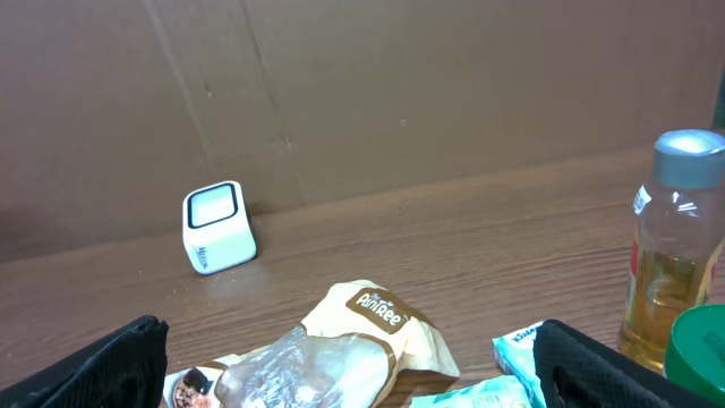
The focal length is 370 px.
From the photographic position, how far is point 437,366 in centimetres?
27.4

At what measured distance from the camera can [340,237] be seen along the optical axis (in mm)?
531

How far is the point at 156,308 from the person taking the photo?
1.537 feet

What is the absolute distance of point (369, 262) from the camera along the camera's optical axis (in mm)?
457

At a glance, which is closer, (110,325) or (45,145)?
(110,325)

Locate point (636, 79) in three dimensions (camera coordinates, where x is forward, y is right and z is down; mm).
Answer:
(539, 410, -181)

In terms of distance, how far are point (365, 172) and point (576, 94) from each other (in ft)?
1.137

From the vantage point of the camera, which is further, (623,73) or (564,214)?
(623,73)

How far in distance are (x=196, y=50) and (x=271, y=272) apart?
0.356 m

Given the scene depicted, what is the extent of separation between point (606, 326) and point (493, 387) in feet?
0.425

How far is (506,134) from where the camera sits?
587 millimetres

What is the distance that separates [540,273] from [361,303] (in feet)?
0.607

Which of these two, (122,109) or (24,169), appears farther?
(24,169)

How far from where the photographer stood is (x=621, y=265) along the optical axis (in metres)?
0.354

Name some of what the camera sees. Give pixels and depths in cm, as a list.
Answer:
- snack bag (339, 351): 29.6 cm
- scanner (218, 227): 50.4 cm

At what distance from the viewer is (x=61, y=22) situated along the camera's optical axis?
0.546 metres

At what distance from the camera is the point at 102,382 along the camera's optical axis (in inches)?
2.83

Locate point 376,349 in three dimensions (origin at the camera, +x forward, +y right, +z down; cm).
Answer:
(28.7, 1.4, 11.5)
